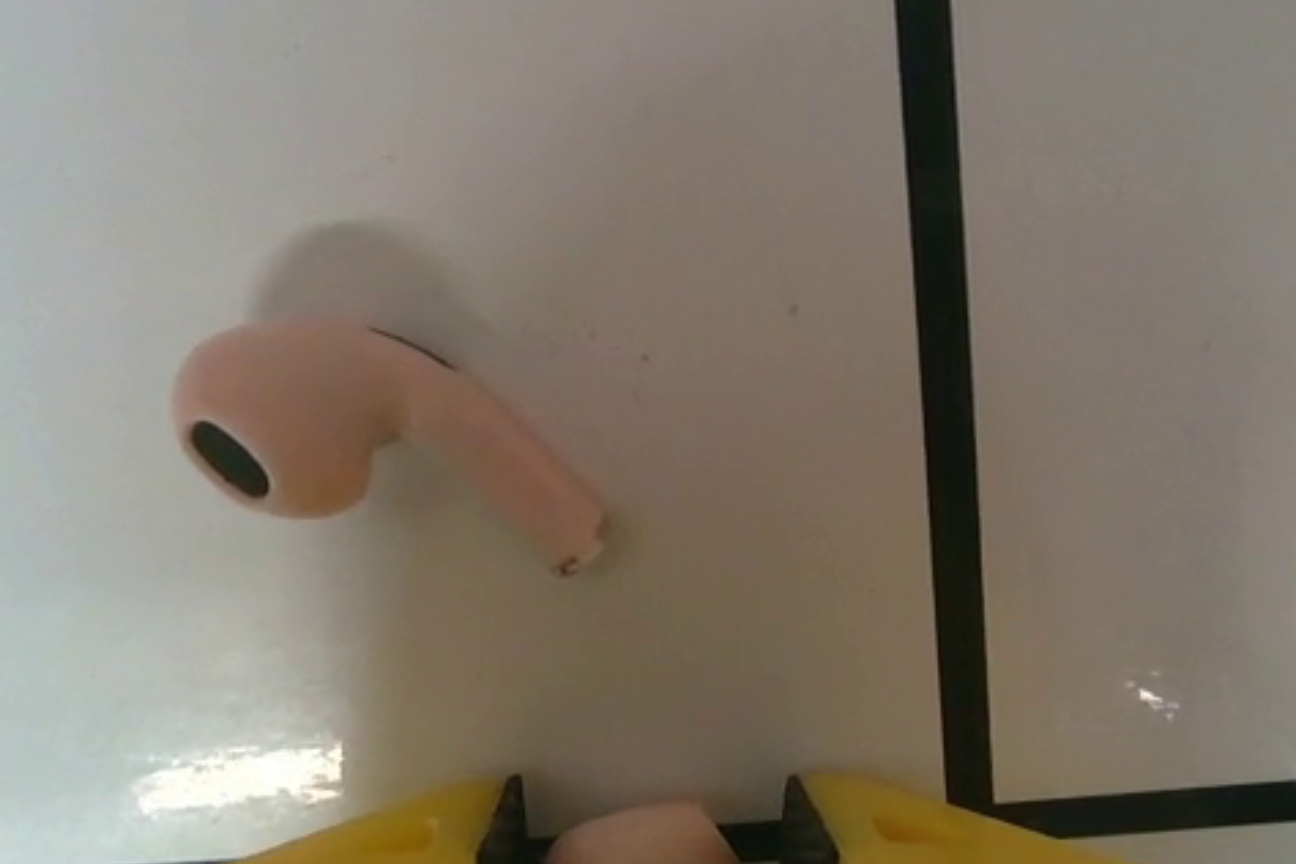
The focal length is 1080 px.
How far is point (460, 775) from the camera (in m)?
0.09
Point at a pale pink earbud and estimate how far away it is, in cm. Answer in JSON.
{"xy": [288, 403], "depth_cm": 7.3}
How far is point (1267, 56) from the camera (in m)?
0.08
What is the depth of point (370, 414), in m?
0.08
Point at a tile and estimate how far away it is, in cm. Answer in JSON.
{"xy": [1229, 34], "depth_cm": 7.5}
